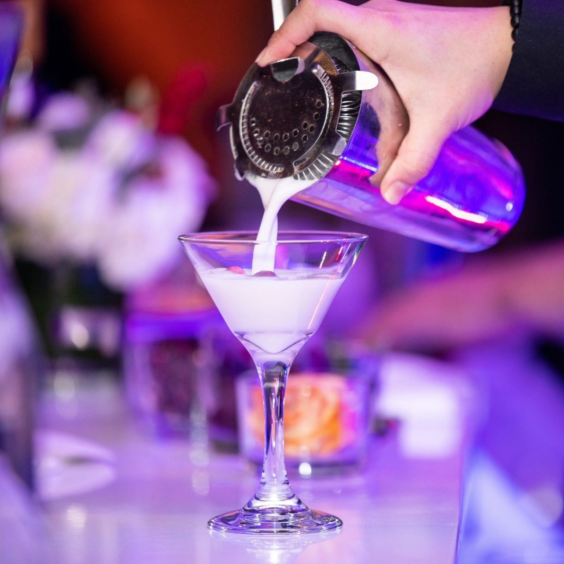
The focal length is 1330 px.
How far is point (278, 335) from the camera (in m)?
0.797
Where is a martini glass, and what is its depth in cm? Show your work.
Pixel: (273, 340)
Edges: (273, 241), (275, 532)
Apparent size = √((275 - 273)² + (532 - 241)²) = 291 px
Real size ≈ 17.4 cm
Depth = focal length · real size / apparent size = 1330 · 17.4 / 291 = 79.5 cm
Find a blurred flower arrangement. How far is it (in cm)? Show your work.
Pixel: (100, 183)
Edges: (0, 141), (198, 226)
Apparent size = √((198 - 0)² + (226 - 141)²) = 215 px
Real size ≈ 21.5 cm
Depth = focal length · real size / apparent size = 1330 · 21.5 / 215 = 133.0 cm
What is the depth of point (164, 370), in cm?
110.2
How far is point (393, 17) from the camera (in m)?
0.761
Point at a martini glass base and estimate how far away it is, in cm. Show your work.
Pixel: (274, 521)
Edges: (208, 522), (341, 521)
Apparent size = √((341 - 208)² + (522 - 521)²) = 133 px
Real size ≈ 7.9 cm
Depth = focal length · real size / apparent size = 1330 · 7.9 / 133 = 79.0 cm
